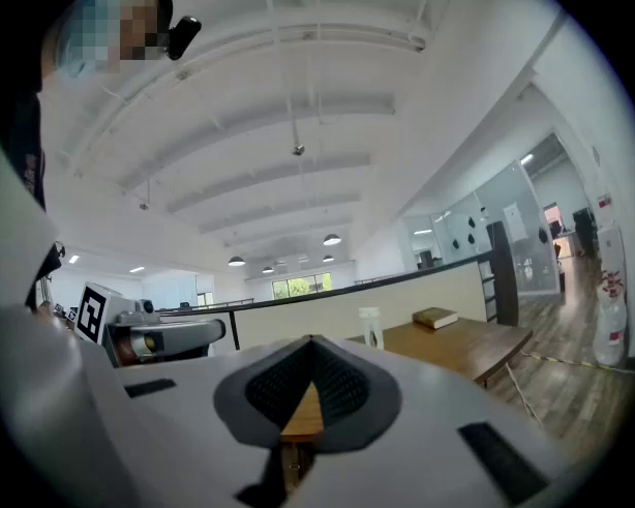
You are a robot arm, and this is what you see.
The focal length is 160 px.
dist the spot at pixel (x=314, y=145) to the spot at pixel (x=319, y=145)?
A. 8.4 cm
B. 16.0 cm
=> A
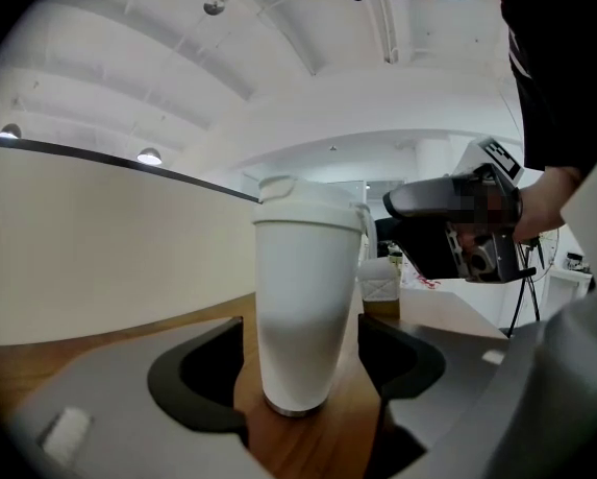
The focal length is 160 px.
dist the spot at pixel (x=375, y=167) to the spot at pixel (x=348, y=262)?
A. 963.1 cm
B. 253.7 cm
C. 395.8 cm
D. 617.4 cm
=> C
